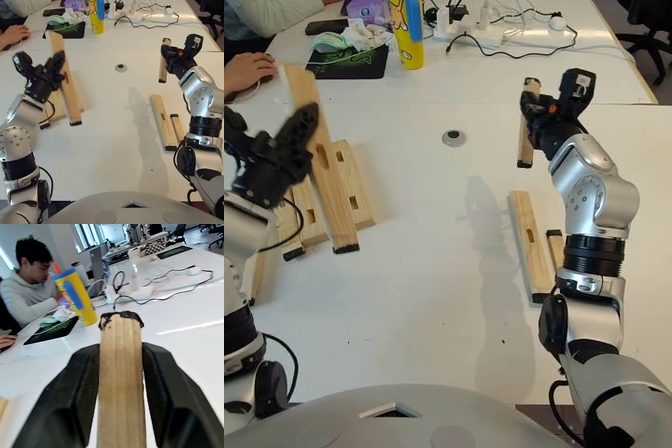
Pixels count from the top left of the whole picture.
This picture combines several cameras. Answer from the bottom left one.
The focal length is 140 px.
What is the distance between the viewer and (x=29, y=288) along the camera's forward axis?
109.8cm

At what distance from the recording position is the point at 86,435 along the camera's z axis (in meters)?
0.063

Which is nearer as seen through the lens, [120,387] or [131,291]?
[120,387]

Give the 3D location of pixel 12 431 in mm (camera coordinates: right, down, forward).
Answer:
(-208, 200, 292)

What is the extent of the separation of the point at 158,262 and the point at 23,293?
3.295 ft

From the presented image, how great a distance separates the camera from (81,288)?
1.741ft

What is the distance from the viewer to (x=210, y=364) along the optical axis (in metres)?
0.259

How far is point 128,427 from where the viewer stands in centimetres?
7.6

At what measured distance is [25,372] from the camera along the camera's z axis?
0.463 meters

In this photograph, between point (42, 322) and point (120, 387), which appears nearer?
point (120, 387)

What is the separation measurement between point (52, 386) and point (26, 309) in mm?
1028

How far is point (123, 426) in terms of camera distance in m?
0.077

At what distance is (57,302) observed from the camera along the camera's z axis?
102.7 cm

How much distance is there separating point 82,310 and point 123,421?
51.7cm

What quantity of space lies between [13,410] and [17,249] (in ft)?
3.492

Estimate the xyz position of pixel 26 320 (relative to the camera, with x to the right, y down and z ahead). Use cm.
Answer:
(-54.0, -9.5, 92.9)

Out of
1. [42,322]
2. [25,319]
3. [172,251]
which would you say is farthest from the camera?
[172,251]
